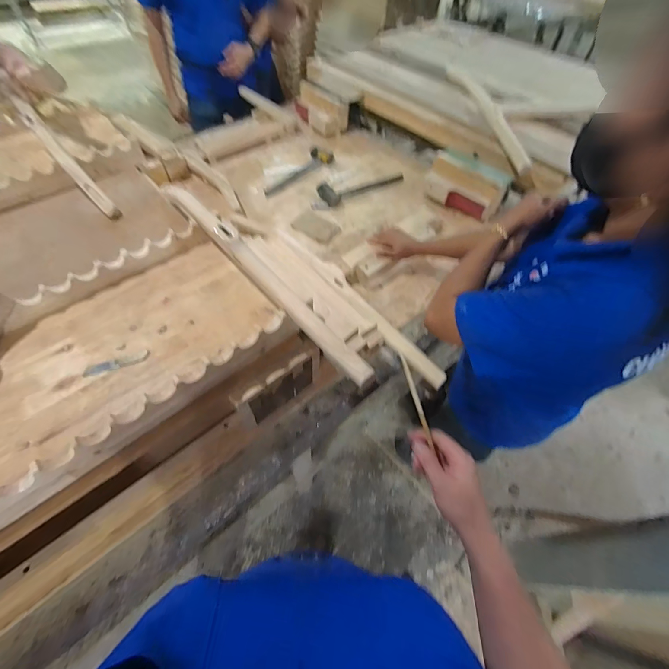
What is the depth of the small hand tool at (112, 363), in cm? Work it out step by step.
Edge pixels: (82, 373), (149, 355)
Physical span parallel to the image plane ≈ 12.0 cm
Span in the image = √((149 - 82)² + (373 - 355)²) = 69 px
Focal length ≈ 340 px
Depth = focal length × physical span / span in the image = 340 × 12.0 / 69 = 59.1 cm
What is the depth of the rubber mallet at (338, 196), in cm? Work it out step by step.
Edge pixels: (316, 188), (403, 179)
Physical span parallel to the image plane ≈ 31.5 cm
Span in the image = √((403 - 316)² + (188 - 179)²) = 87 px
Depth = focal length × physical span / span in the image = 340 × 31.5 / 87 = 123.1 cm
